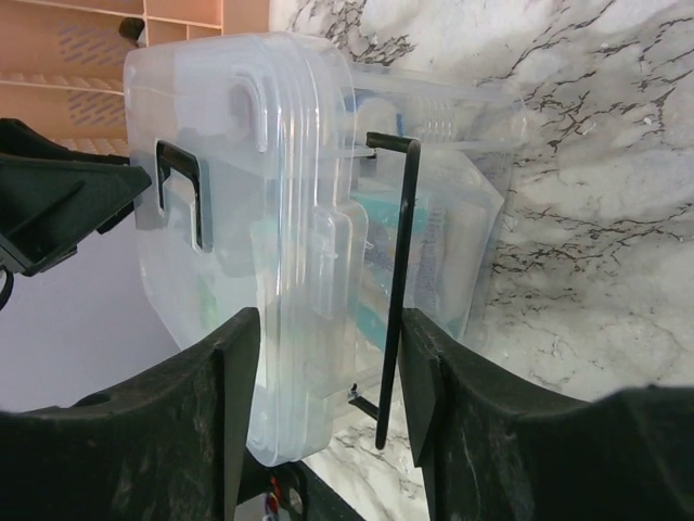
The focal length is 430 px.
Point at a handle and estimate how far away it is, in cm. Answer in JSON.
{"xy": [175, 157], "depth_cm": 20.3}
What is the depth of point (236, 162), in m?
0.150
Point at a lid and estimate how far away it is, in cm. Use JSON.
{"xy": [249, 219], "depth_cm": 15.1}
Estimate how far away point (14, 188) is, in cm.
23.5
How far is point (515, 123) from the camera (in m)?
0.202
